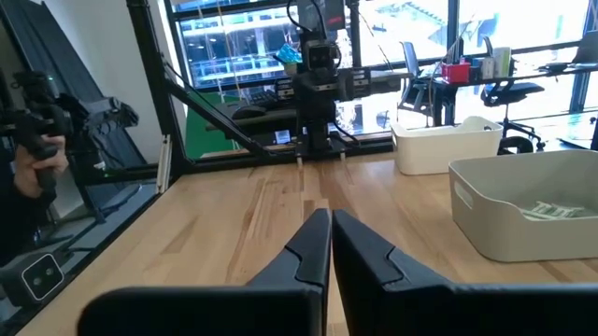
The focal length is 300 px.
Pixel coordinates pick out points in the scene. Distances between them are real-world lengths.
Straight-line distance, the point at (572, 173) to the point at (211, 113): 70.9 cm.
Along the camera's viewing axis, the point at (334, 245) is 9.2 cm out.
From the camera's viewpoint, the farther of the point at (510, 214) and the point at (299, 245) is the point at (510, 214).
